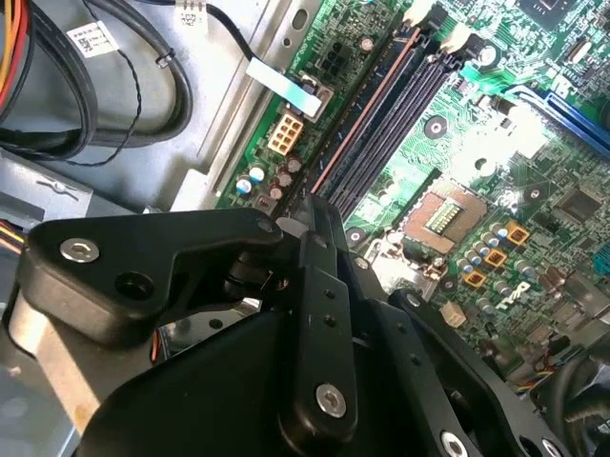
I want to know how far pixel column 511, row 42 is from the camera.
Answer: 18 cm
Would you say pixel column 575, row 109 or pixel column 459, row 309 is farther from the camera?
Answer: pixel column 459, row 309
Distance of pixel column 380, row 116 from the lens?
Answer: 18 cm
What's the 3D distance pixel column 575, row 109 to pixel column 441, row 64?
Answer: 7 cm
